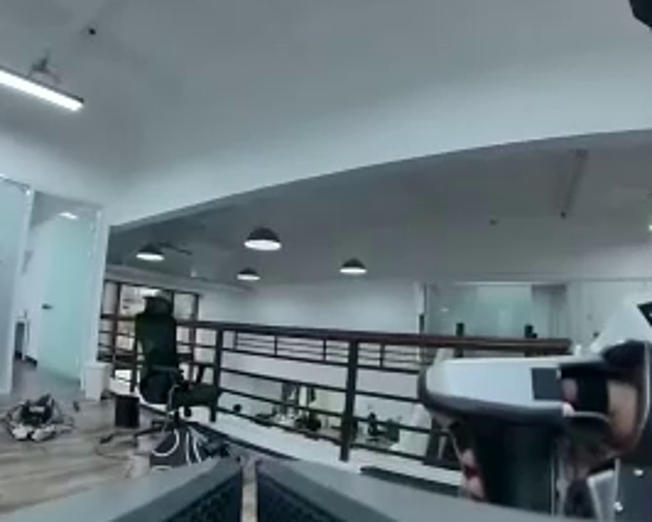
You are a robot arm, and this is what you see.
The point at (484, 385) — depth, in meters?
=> approx. 0.218 m
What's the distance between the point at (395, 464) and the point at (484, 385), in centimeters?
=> approx. 257.5 cm
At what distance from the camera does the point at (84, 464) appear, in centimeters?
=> approx. 191.5 cm
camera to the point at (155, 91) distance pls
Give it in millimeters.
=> approx. 4029 mm
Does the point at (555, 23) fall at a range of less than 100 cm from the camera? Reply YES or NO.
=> NO
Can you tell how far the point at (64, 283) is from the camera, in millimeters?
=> approx. 4233 mm
